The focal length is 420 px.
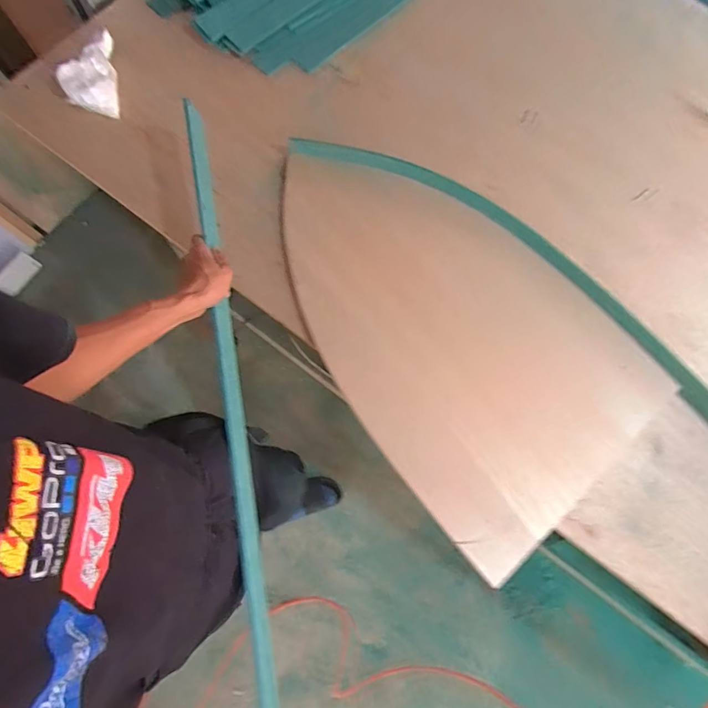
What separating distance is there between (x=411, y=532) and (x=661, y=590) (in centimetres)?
83.6

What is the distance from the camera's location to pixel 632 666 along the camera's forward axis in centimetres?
123.8

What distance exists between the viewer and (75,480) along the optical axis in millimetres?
261

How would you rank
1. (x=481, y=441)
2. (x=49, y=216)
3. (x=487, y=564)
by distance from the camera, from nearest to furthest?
(x=487, y=564) < (x=481, y=441) < (x=49, y=216)

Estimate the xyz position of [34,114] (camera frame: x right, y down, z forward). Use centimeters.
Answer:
(-65.4, -49.0, 85.1)

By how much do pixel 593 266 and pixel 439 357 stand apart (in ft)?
1.161

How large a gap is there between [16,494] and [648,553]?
81.3cm

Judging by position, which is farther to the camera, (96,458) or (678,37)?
(678,37)

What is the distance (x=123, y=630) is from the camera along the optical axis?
335 mm

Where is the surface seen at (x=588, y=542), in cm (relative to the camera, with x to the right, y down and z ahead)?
(36.8, 29.6, 65.4)

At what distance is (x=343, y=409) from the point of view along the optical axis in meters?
1.450

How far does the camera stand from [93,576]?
10.83 inches

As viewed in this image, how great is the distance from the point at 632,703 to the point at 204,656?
4.192ft

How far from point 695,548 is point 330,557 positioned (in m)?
1.003

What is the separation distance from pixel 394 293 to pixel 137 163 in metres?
0.568

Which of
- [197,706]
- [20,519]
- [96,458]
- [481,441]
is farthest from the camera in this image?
[197,706]

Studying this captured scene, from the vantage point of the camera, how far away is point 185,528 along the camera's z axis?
43.8 centimetres

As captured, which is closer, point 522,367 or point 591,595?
point 522,367

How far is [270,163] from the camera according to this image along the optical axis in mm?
804

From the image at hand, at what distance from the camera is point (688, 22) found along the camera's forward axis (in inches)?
35.63

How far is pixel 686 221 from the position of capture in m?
0.805

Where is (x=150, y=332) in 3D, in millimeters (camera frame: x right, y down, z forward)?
(-255, -27, 522)

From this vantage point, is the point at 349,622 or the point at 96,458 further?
the point at 349,622
